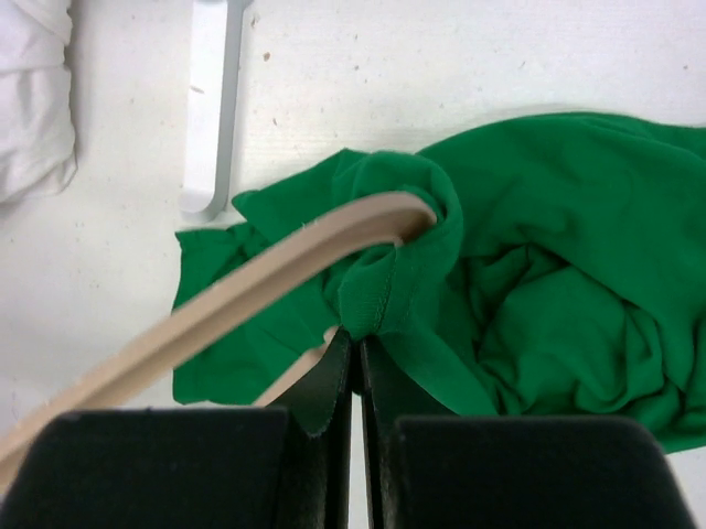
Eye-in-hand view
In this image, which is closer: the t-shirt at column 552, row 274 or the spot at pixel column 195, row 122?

the t-shirt at column 552, row 274

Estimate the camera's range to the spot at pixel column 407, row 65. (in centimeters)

29.4cm

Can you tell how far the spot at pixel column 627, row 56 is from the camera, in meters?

0.258m

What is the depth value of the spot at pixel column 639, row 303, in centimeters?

26.2cm

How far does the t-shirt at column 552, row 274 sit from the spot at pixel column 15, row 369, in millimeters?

539mm

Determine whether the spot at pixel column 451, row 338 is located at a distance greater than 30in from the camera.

no

